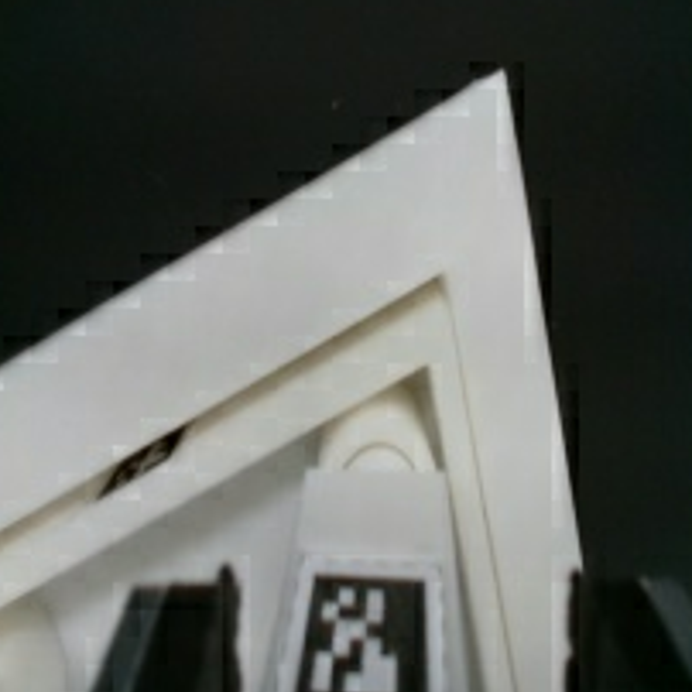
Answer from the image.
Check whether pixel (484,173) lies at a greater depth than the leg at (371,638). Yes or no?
Yes
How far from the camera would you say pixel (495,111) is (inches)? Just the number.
4.9
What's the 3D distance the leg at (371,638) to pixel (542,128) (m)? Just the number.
0.099
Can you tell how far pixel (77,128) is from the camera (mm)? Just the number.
150
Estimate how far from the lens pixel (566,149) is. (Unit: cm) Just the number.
15.0
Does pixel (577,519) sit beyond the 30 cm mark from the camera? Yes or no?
No
